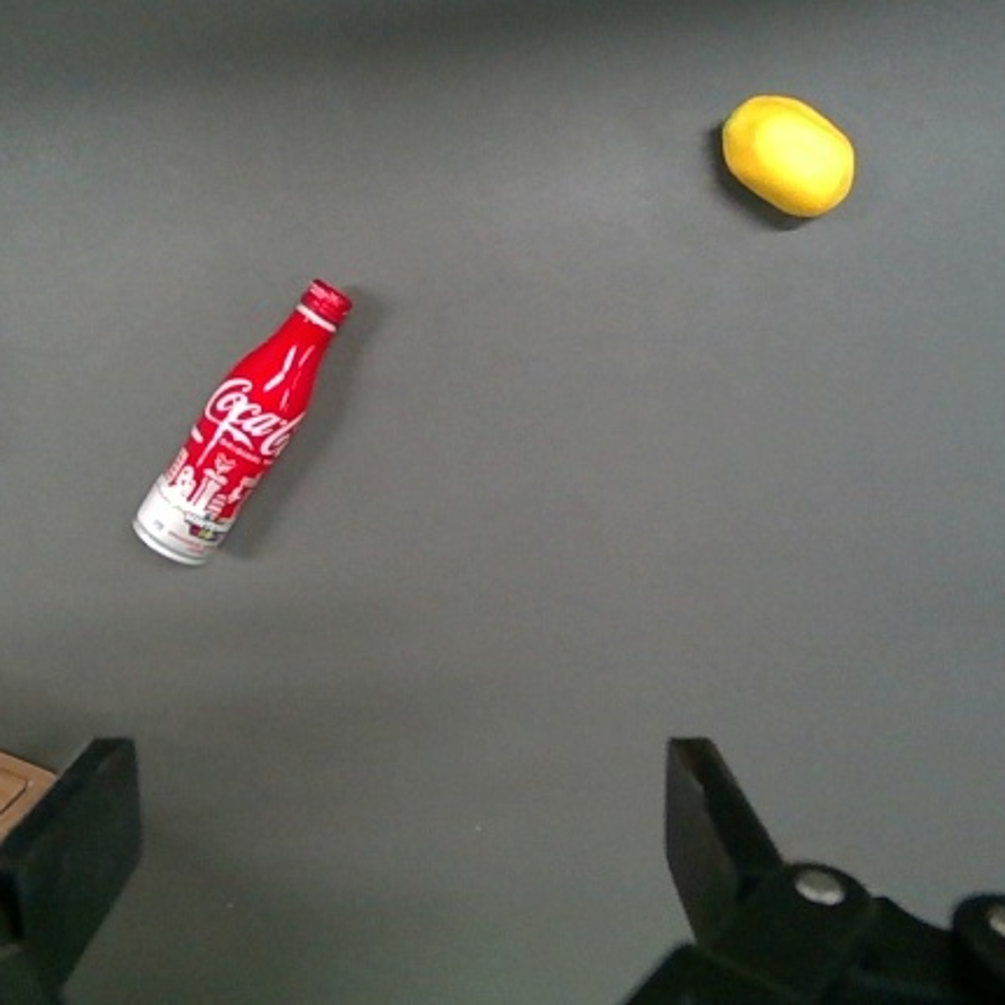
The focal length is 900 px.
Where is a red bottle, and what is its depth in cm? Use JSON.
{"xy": [255, 411], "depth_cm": 53.3}
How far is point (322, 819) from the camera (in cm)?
60.6
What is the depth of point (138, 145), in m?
0.55
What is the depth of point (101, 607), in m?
0.59
